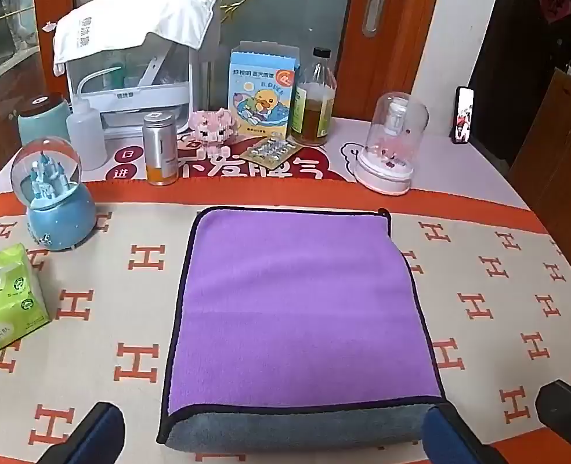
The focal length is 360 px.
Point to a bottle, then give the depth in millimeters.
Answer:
(315, 98), 637 millimeters

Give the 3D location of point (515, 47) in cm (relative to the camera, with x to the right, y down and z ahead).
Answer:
(187.9, -166.0, 224.0)

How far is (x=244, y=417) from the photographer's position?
0.281 metres

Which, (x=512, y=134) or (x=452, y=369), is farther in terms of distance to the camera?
(x=512, y=134)

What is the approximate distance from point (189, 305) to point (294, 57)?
1.627 feet

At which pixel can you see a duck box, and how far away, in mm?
[263, 93], 654 mm

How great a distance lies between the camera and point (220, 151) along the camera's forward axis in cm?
62.9

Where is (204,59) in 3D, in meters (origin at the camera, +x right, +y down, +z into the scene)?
(-0.158, -0.365, 0.668)

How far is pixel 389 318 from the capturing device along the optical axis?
0.403 meters

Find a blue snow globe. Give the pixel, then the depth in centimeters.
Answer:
[54,197], 39.1 centimeters

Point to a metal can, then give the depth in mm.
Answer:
(160, 148), 515 mm

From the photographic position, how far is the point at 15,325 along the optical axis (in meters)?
0.300

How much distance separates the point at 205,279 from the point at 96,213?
0.733 ft

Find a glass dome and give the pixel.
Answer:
(394, 145)

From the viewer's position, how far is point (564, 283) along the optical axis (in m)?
0.525

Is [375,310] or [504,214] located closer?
[375,310]

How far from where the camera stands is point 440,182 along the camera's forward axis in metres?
0.688

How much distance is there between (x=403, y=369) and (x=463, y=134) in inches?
29.83

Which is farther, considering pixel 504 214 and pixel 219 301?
pixel 504 214

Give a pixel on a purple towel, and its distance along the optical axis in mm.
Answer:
(301, 313), 392 mm

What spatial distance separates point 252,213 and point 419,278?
0.822 feet

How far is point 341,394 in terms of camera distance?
1.062 ft

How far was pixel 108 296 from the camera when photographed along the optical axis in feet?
1.248
